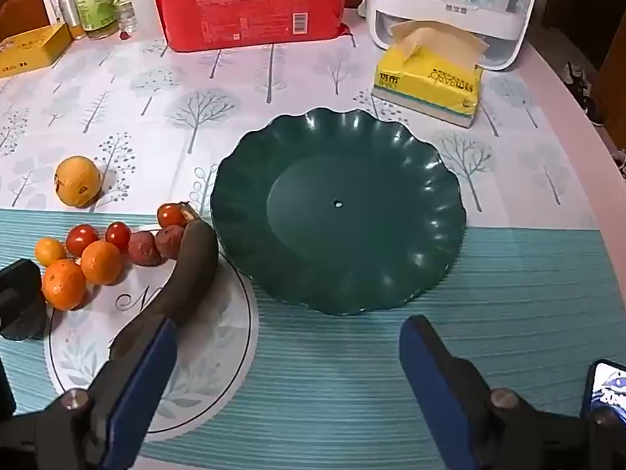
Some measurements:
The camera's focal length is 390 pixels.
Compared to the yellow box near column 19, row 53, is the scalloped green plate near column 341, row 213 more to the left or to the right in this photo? Right
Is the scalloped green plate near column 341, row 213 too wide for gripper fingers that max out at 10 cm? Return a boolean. True
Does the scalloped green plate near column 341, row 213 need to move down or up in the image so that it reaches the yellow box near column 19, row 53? Up
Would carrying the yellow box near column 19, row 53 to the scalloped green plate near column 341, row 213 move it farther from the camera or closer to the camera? Closer
